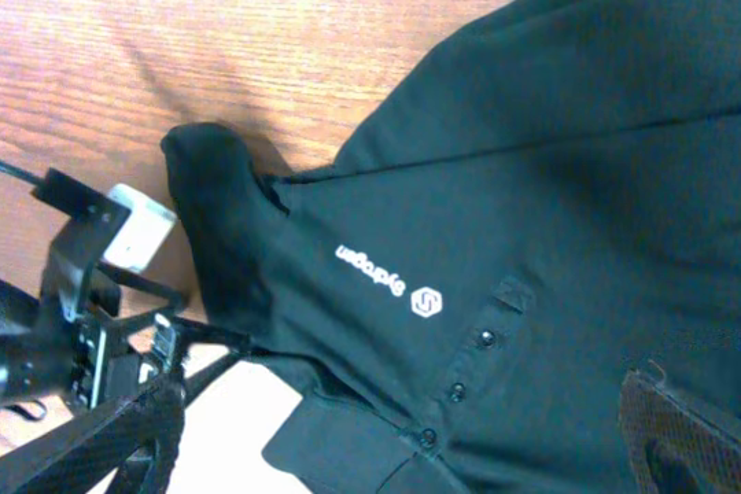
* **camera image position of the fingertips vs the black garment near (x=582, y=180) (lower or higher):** lower
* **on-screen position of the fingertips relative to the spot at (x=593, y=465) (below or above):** above
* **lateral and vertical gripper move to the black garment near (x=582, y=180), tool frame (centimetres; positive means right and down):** [+15, +3]
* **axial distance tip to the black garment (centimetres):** 27
